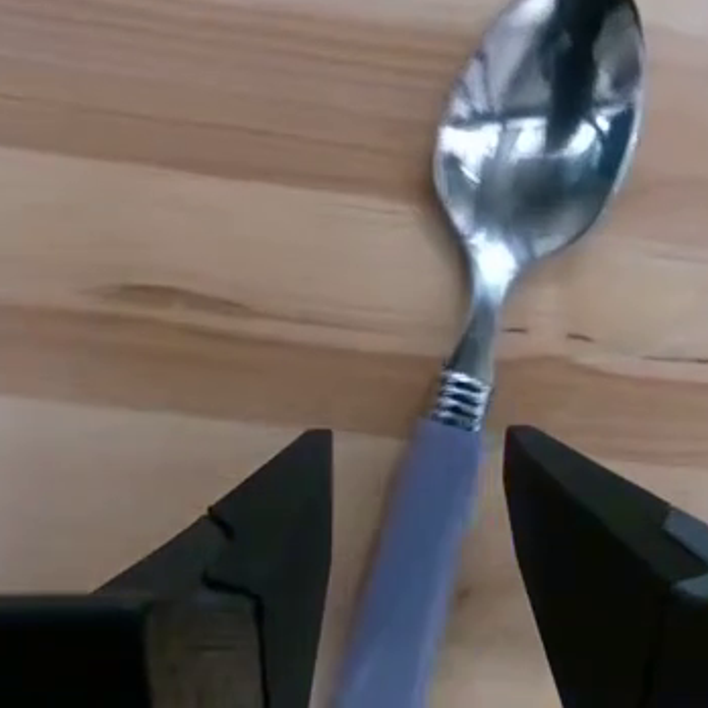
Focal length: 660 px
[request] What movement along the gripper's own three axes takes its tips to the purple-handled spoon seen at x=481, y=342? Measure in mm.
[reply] Getting the fingertips onto the purple-handled spoon seen at x=481, y=342 requires moving 12 mm to the right, 12 mm up and 21 mm forward.
